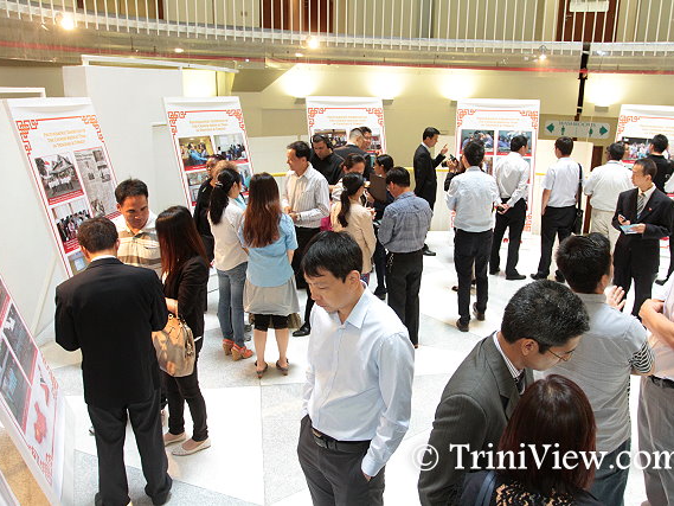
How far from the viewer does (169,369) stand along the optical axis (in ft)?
10.0

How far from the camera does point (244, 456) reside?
3.41m

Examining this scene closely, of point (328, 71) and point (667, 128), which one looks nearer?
point (667, 128)

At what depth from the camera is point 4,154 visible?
179 inches

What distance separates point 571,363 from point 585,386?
10 centimetres

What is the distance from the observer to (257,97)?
10210mm

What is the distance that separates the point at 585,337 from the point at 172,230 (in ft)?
6.83

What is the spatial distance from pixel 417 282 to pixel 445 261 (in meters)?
2.67

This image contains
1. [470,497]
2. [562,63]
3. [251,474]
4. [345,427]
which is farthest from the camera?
[562,63]

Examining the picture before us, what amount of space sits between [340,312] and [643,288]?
3.86 meters

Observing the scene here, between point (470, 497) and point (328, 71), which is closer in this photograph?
point (470, 497)

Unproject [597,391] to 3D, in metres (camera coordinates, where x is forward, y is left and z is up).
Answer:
(2.13, -0.99, -0.52)

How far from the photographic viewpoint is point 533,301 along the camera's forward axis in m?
1.71

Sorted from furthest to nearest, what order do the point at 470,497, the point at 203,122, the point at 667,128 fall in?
1. the point at 667,128
2. the point at 203,122
3. the point at 470,497

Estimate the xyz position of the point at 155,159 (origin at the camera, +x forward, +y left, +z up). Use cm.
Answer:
(621, 197, 102)

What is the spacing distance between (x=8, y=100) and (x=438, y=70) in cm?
800

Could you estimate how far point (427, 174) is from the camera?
687cm

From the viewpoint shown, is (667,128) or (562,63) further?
(562,63)

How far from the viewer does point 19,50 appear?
603cm

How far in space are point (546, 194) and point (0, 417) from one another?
18.6ft

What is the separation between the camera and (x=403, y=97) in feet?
34.8

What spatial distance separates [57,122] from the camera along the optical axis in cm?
433

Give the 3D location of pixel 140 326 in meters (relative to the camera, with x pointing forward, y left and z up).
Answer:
(2.63, 0.90, -0.34)
